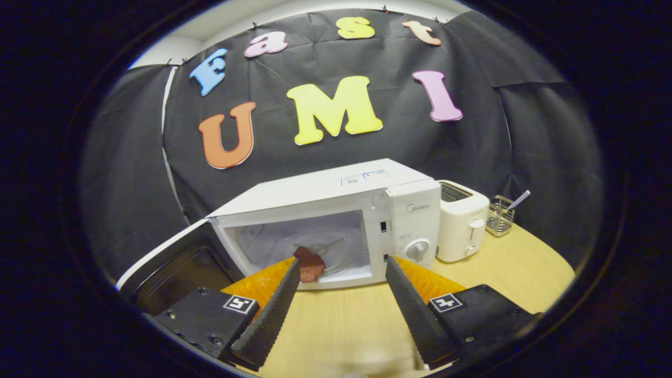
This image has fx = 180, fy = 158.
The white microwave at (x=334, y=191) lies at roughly 26 cm from the camera.
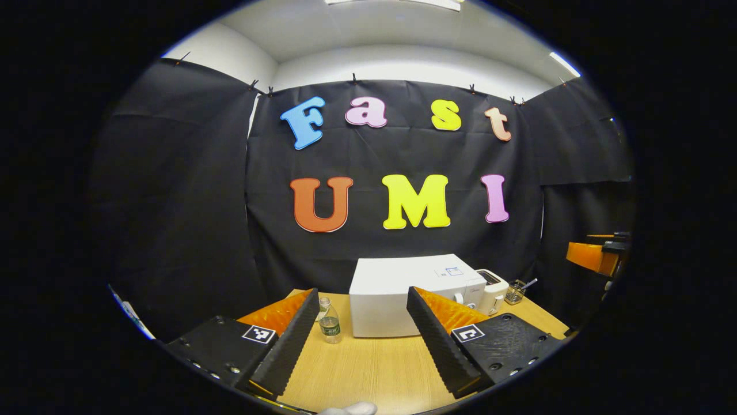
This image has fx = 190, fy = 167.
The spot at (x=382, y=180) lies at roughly 86 cm from the camera.
